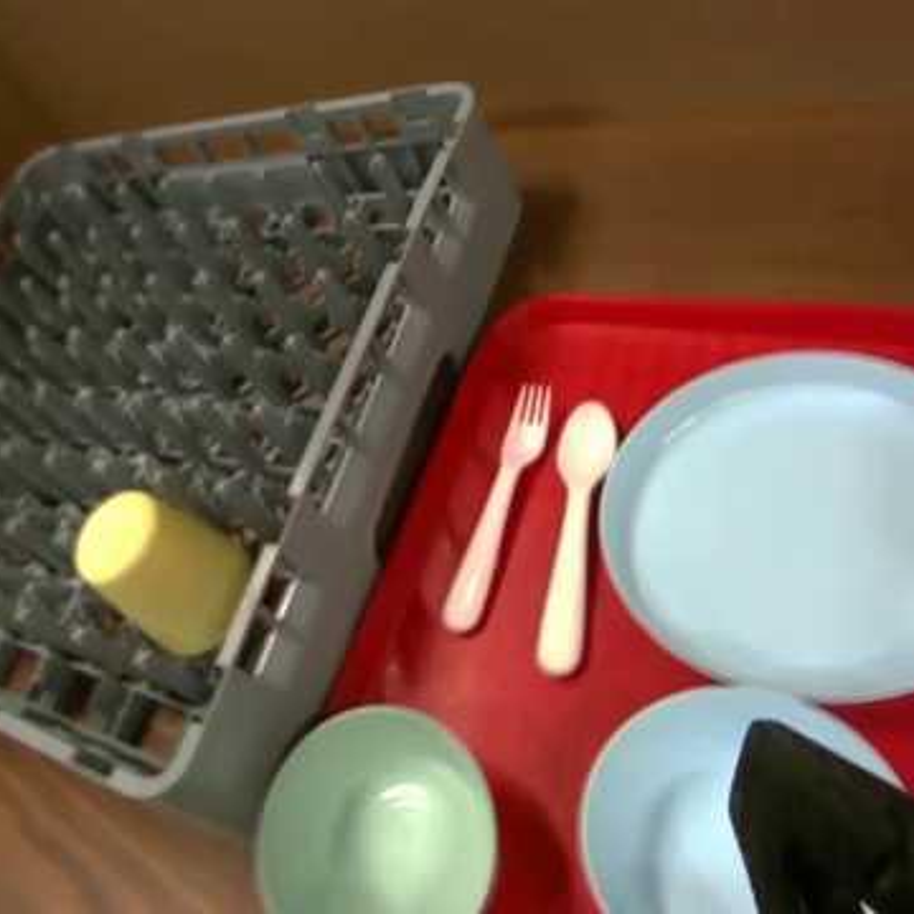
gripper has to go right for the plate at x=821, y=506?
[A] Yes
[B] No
A
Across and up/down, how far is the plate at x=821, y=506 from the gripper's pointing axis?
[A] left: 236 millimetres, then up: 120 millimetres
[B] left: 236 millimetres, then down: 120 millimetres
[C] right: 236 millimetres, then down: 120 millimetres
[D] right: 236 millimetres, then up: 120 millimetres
C
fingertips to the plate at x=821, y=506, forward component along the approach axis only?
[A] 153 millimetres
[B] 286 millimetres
B
